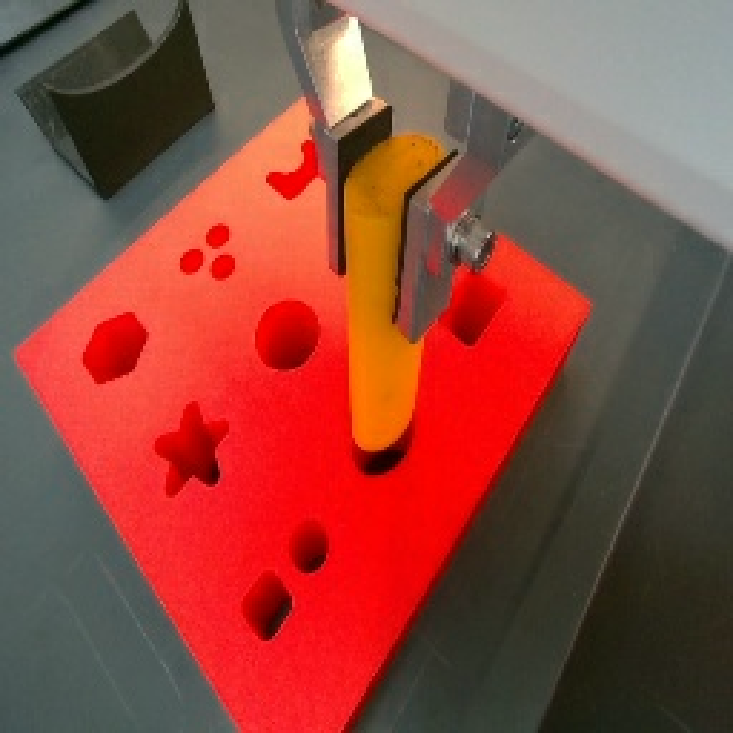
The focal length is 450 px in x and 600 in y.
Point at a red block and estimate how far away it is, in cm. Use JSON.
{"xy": [221, 459], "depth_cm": 21.3}
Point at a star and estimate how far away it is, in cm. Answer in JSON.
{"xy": [193, 448], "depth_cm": 23.5}
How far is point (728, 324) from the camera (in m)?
0.267
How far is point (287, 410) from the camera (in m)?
0.223
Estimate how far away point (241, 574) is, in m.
0.192
